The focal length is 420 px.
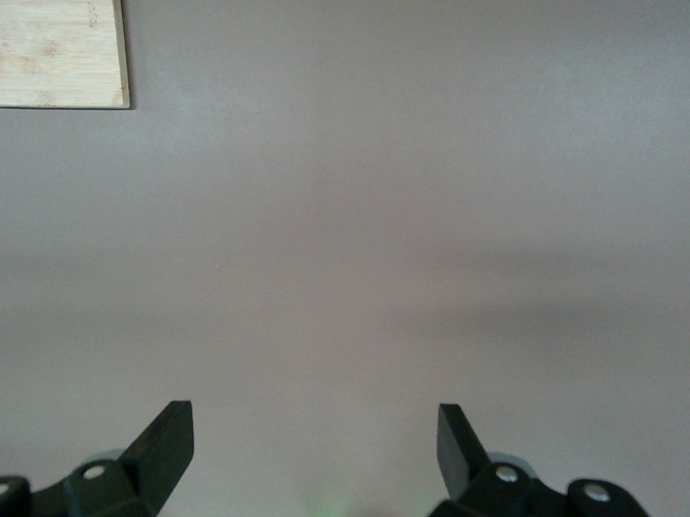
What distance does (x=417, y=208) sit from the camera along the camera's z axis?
544mm

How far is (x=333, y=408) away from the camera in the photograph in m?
0.615

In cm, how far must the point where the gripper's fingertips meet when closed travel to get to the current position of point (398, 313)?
42.2

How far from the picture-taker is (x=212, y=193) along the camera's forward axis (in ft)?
1.789

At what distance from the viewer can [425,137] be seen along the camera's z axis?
523 mm

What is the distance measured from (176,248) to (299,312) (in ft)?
0.618

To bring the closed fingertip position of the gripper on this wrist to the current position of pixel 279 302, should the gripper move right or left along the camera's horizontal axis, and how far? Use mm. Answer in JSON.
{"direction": "left", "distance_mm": 83}

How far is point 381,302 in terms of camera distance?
575mm

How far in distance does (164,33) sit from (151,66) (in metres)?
0.041

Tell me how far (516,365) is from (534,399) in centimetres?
6.1

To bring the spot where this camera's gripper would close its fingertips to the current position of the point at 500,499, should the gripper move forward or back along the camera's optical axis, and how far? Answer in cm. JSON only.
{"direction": "back", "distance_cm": 6.9}

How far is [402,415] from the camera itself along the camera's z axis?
615 mm

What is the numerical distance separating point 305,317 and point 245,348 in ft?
0.329

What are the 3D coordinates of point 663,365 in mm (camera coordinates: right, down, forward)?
(449, 150, 587)

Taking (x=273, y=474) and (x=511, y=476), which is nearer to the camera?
(x=511, y=476)

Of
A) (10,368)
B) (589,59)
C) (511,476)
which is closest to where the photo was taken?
(511,476)

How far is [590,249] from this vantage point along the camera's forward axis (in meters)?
0.551

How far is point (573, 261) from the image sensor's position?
0.555m

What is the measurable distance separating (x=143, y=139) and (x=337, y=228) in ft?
0.898

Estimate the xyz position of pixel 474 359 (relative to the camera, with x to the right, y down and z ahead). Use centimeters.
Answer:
(18.1, 14.1, 59.1)

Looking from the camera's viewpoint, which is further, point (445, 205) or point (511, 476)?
point (445, 205)

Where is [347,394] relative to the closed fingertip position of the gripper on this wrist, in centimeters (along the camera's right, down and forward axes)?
(1.1, 13.7, 44.5)

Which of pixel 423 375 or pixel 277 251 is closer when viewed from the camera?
pixel 277 251

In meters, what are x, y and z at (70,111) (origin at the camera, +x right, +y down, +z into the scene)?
(-0.352, -0.189, 0.524)

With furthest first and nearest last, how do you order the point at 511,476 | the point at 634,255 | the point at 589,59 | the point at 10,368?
the point at 10,368 → the point at 634,255 → the point at 589,59 → the point at 511,476

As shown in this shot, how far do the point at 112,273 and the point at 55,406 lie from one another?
241 millimetres

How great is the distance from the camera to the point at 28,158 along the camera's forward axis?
0.540 meters
